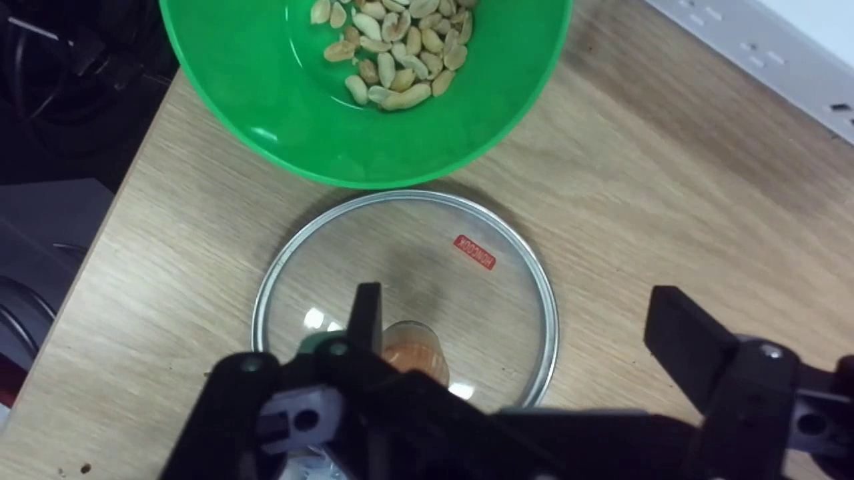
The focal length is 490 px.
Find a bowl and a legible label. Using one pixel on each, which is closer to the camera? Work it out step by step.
Bowl: pixel (250, 44), depth ≈ 21.9 cm
Legible label: pixel (464, 244), depth ≈ 28.2 cm
Depths: 21.9 < 28.2
Closer: bowl
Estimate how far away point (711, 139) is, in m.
0.28
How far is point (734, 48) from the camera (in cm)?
25.3
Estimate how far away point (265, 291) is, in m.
0.27
